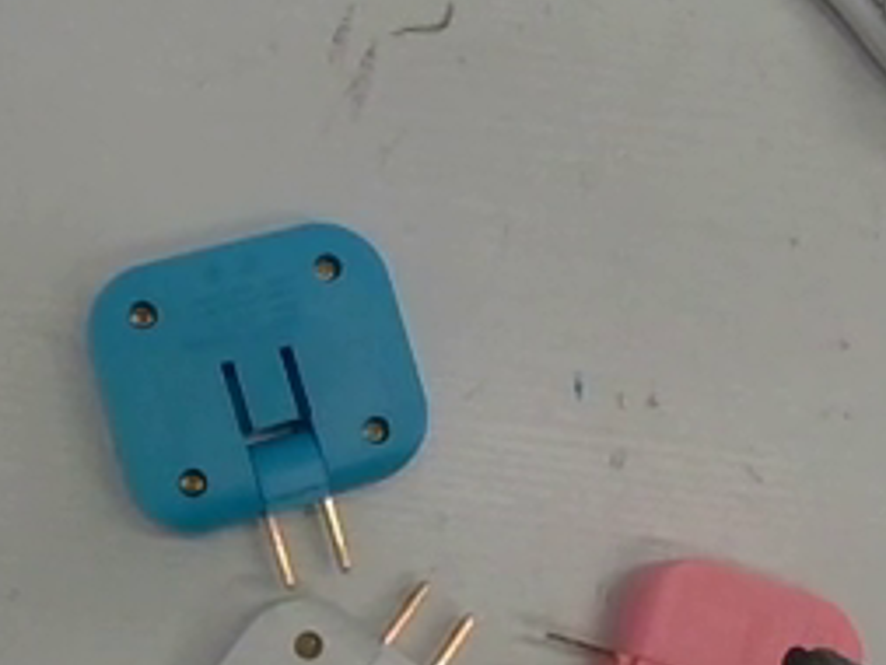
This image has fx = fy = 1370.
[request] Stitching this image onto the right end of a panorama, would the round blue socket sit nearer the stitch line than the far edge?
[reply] Yes.
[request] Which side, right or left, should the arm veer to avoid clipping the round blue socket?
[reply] Right.
